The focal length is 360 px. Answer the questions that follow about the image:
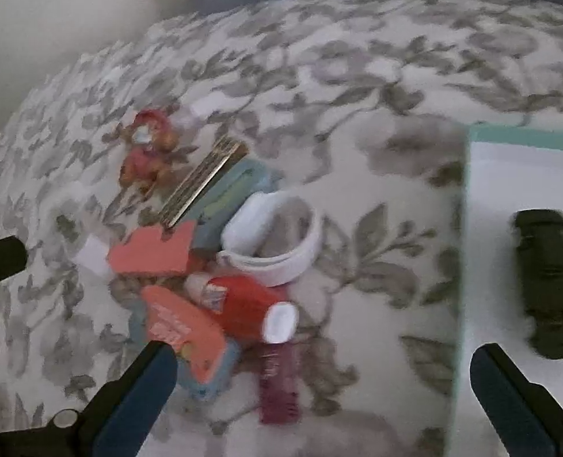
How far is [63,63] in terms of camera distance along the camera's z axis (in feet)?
2.013

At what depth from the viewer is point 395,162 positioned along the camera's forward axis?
21.4 cm

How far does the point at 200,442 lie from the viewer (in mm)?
166

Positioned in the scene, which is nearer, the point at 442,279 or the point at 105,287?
the point at 442,279

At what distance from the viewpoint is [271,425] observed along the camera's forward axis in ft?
0.529

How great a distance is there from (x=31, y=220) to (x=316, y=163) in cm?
32.5

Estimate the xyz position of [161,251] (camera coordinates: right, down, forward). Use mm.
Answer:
(-75, 14, 213)

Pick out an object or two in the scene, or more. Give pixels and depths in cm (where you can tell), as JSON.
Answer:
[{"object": "black toy car", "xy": [551, 280], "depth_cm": 12.5}, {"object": "white band", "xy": [270, 240]}, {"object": "red tube", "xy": [245, 304], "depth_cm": 16.4}, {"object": "maroon stick", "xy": [278, 380], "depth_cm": 16.3}]

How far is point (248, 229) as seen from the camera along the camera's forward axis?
19.4cm

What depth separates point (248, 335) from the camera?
0.161 metres

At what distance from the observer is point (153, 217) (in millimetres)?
259

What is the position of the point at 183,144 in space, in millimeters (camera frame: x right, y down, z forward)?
(-86, -72, 292)

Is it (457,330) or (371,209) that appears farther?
(371,209)

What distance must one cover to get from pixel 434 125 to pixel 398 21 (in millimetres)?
158

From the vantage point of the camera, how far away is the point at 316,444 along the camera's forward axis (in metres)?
0.150

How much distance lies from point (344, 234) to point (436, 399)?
4.10 inches

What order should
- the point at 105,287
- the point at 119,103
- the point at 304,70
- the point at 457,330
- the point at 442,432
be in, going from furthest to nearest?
the point at 119,103 → the point at 304,70 → the point at 105,287 → the point at 457,330 → the point at 442,432

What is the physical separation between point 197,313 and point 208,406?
5.3 centimetres
